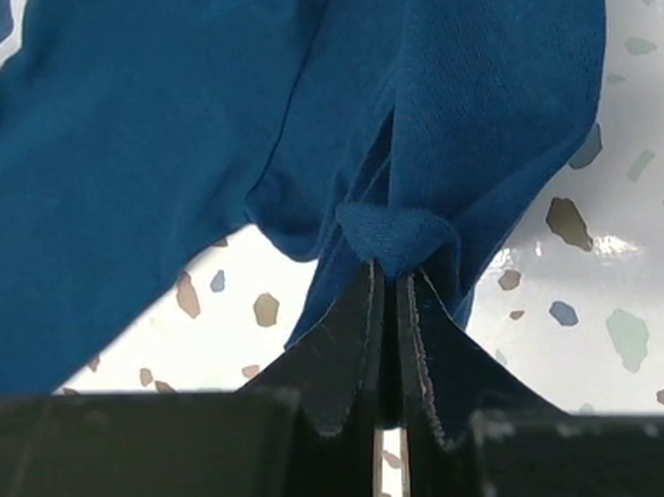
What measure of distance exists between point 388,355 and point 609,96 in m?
0.139

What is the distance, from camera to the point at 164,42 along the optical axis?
0.259 metres

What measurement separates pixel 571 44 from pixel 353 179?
0.288ft

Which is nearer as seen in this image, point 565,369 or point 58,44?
point 565,369

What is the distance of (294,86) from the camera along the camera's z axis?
242mm

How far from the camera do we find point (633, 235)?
0.668 ft

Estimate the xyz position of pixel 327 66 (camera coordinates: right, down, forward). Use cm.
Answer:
(-0.1, -6.3, 23.5)

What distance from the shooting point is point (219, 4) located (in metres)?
0.239

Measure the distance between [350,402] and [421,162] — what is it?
9.6cm

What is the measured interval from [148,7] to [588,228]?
0.176 m

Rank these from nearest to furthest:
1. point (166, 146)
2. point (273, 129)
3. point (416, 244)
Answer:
1. point (416, 244)
2. point (273, 129)
3. point (166, 146)

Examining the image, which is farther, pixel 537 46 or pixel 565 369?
pixel 565 369

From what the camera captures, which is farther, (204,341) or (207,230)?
(204,341)

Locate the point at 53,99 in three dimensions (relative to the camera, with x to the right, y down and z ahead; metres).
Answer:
(-0.119, -0.064, 0.300)

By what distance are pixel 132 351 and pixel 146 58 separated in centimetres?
13.5

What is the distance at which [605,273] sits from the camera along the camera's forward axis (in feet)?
0.694

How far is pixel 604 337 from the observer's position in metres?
0.218

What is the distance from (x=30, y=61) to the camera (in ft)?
0.962

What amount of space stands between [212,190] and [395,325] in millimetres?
174

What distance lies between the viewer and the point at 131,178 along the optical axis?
0.294 metres

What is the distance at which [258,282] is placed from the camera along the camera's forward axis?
27.9 centimetres

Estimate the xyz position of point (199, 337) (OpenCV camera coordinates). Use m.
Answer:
(-0.056, 0.038, 0.304)

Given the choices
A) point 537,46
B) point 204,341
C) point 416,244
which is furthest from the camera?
point 204,341
